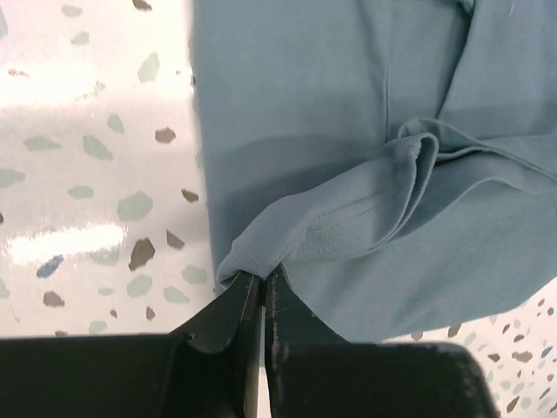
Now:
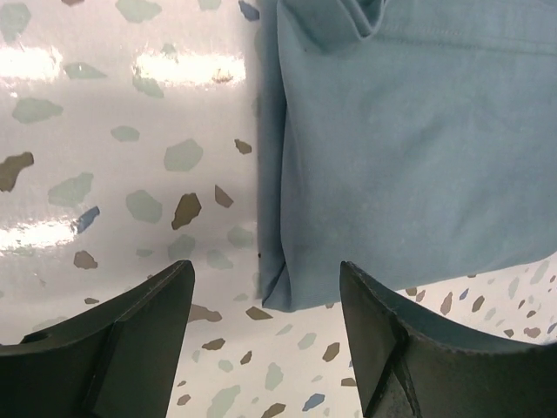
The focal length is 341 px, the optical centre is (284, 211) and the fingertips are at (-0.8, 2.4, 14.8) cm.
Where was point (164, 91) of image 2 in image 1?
[113, 153]
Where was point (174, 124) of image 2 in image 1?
[124, 181]
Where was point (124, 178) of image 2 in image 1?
[82, 229]
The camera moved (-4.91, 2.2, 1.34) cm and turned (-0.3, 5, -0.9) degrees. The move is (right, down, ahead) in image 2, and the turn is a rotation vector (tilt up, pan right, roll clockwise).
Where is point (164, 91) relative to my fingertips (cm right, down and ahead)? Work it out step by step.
In image 1: (113, 153)
Lens distortion: small
With the camera's turn undone = (113, 153) rotated by (0.3, -5, 0.9) degrees = (75, 145)
Disparity in x = 75 - 164 = -89 px
Pixels from centre = 75 - 284 = -209 px
Depth = (focal length * move right - pixels from centre * move ahead) / disparity = (341 * (-4.91) - (-209) * 1.34) / (-89) = (-1674.31 - (-280.06)) / (-89) = -1394.25 / (-89) = 15.7 cm
Right of the camera = (x - centre x) * depth / focal length = (164 - 284) * 15.7 / 341 = -5.5 cm
Down from the camera = (y - centre y) * depth / focal length = (91 - 211) * 15.7 / 341 = -5.5 cm
Offset = (right, down, depth) - fingertips = (-5.5, -5.5, 15.7) - (-0.8, 2.4, 14.8) = (-4.7, -7.9, 0.9) cm
Between the fingers? no
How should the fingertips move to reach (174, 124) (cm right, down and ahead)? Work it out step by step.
In image 1: (124, 181)
Lens distortion: small
With the camera's turn undone = (124, 181) rotated by (0.3, -5, 0.9) degrees = (86, 175)
Disparity in x = 86 - 174 = -88 px
Pixels from centre = 86 - 284 = -198 px
Depth = (focal length * move right - pixels from centre * move ahead) / disparity = (341 * (-4.91) - (-198) * 1.34) / (-88) = (-1674.31 - (-265.32)) / (-88) = -1408.99 / (-88) = 16.0 cm
Right of the camera = (x - centre x) * depth / focal length = (174 - 284) * 16.0 / 341 = -5.2 cm
Down from the camera = (y - centre y) * depth / focal length = (124 - 211) * 16.0 / 341 = -4.1 cm
Offset = (right, down, depth) - fingertips = (-5.2, -4.1, 16.0) - (-0.8, 2.4, 14.8) = (-4.4, -6.5, 1.2) cm
Between the fingers? no
